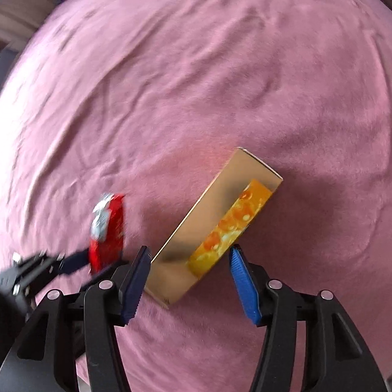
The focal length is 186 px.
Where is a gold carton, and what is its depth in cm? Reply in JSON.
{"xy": [215, 223], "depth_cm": 11.7}
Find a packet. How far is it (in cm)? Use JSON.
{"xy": [108, 235], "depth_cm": 14.8}
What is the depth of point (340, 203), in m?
0.12
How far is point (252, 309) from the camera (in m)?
0.07
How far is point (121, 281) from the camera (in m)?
0.08
